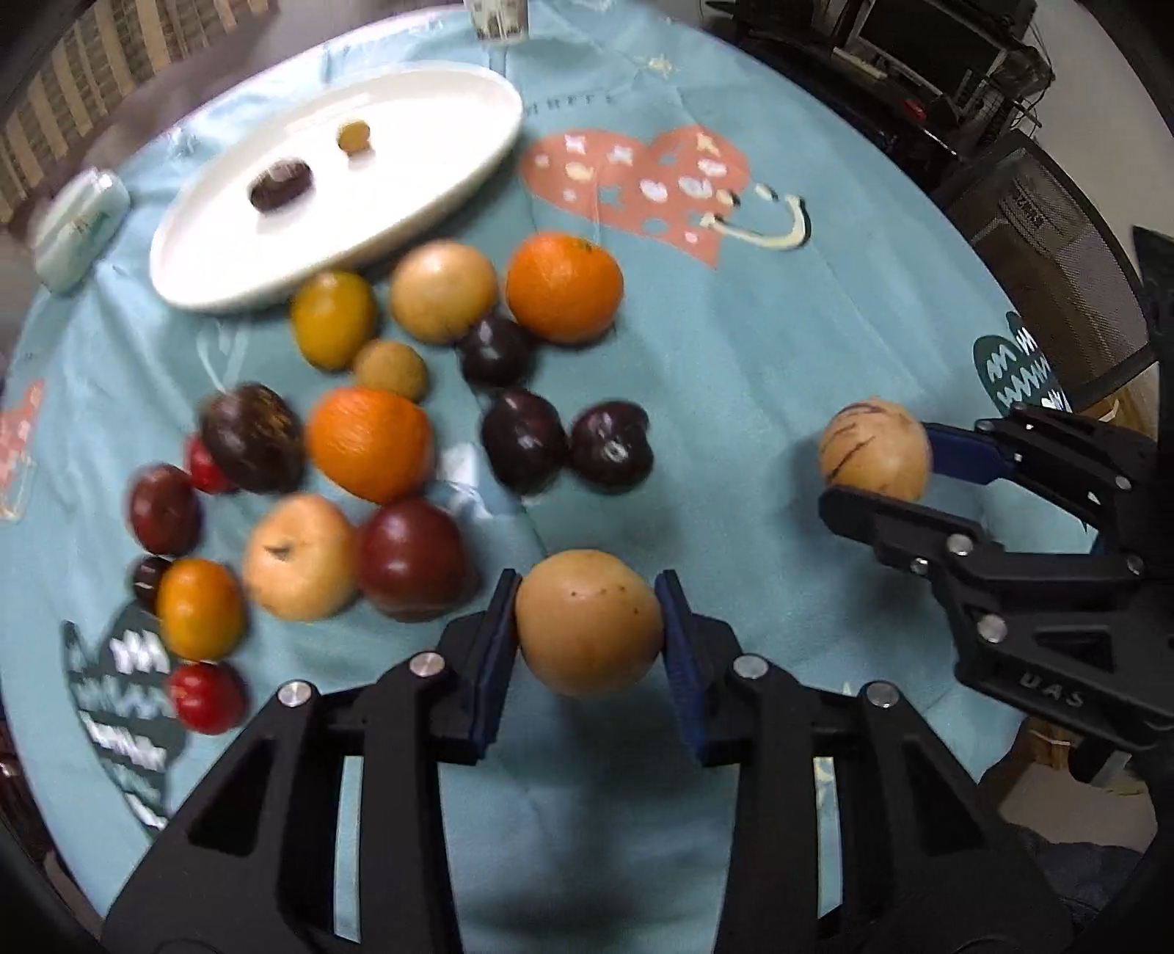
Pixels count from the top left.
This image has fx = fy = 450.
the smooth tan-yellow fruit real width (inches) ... 1.3
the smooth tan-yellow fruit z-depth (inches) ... 3.6
